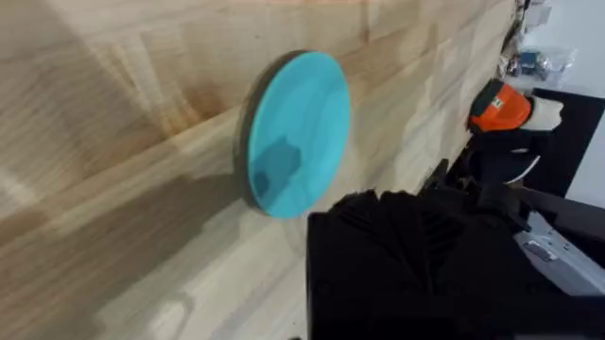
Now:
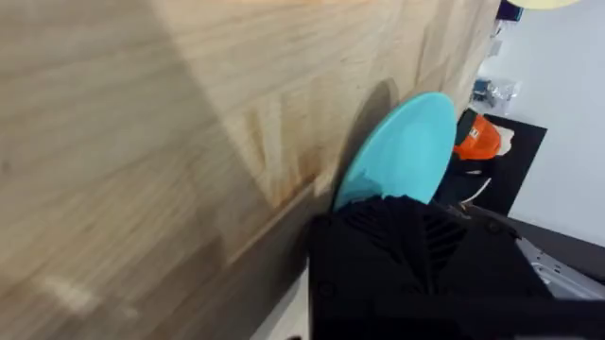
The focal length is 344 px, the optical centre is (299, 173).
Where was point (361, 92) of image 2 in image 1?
[265, 42]
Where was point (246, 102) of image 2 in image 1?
[95, 35]
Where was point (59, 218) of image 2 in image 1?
out of view
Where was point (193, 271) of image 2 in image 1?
[72, 163]
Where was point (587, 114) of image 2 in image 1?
out of view
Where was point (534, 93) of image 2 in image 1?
[589, 59]
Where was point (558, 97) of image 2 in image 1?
out of view
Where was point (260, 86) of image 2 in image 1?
[109, 23]
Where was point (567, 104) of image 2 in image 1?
out of view
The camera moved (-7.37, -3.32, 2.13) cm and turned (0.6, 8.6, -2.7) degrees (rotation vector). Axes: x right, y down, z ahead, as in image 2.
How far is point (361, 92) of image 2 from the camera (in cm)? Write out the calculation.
Same point in image 1: (265, 42)
Lens distortion: small
With the camera's turn undone = (265, 42) rotated by (-0.6, -8.6, 2.7) degrees = (218, 40)
Disparity in x = 218 − 361 = -143 px
Pixels from centre = 218 − 299 = -81 px
Depth = (focal length × move right − pixels from centre × move ahead) / disparity = (344 × (-7.37) − (-81) × 2.13) / (-143) = (-2535.28 − (-172.53)) / (-143) = -2362.75 / (-143) = 16.5 cm
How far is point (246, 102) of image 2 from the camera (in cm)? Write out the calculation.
Same point in image 1: (95, 35)
Lens distortion: small
With the camera's turn undone = (95, 35) rotated by (-0.6, -8.6, 2.7) degrees = (27, 13)
Disparity in x = 27 − 246 = -219 px
Pixels from centre = 27 − 299 = -272 px
Depth = (focal length × move right − pixels from centre × move ahead) / disparity = (344 × (-7.37) − (-272) × 2.13) / (-219) = (-2535.28 − (-579.36)) / (-219) = -1955.92 / (-219) = 8.9 cm
